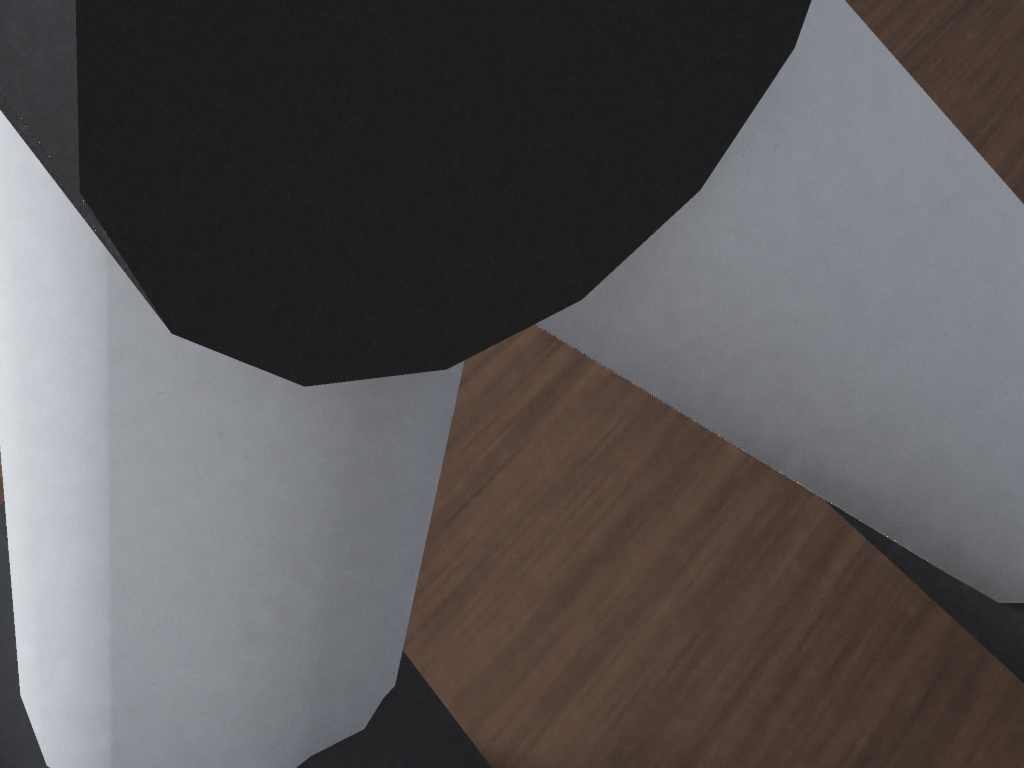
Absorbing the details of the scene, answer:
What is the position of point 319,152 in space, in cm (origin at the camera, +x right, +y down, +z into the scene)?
(-2.1, -2.5, 14.4)

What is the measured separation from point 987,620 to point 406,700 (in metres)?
0.170

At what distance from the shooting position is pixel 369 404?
205 mm

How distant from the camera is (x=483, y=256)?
0.171 meters

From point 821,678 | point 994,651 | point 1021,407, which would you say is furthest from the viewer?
point 821,678

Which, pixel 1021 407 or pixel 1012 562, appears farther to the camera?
pixel 1012 562

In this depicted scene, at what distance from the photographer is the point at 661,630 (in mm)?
463

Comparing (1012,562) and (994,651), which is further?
(994,651)

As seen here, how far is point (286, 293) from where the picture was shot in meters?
0.154

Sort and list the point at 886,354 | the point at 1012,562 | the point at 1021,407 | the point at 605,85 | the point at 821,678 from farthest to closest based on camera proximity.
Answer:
the point at 821,678, the point at 1012,562, the point at 1021,407, the point at 886,354, the point at 605,85

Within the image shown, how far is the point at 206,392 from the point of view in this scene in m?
0.192

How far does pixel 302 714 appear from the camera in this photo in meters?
0.251

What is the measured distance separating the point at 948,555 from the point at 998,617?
52 millimetres

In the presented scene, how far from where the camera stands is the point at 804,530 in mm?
493

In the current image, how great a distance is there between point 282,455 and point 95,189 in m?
0.080

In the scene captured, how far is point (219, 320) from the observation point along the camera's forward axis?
0.493ft

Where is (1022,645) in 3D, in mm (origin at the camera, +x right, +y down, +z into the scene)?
(136, 70, 358)

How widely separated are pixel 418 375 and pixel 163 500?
0.143ft

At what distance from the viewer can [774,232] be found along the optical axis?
0.209 meters

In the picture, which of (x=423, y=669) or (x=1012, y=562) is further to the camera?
(x=423, y=669)

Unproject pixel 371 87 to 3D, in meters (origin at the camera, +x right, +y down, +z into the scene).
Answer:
(-0.015, -0.031, 0.142)

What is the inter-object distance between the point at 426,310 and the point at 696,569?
1.074ft

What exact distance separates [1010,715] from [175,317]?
37.7cm
